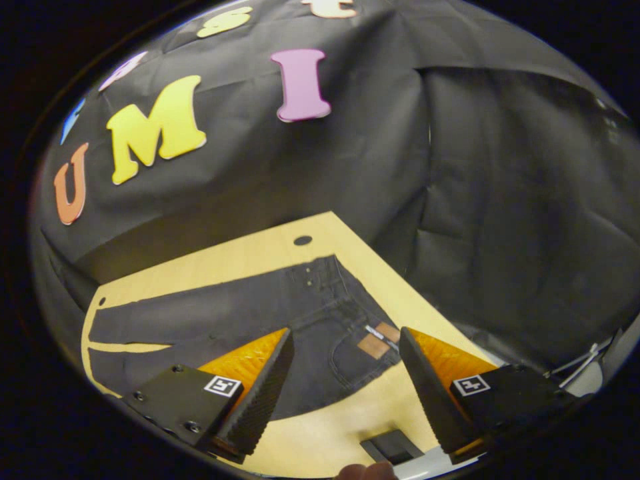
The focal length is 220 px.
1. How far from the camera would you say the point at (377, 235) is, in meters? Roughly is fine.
0.84m
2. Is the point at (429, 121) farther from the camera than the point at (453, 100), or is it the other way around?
the point at (429, 121)
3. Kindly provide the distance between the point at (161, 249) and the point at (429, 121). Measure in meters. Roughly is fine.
1.09m
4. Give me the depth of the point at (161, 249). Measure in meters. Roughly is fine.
0.56m
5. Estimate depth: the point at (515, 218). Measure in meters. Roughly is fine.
0.57m
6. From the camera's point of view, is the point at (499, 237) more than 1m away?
no
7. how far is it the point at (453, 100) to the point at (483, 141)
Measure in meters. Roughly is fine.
0.21m
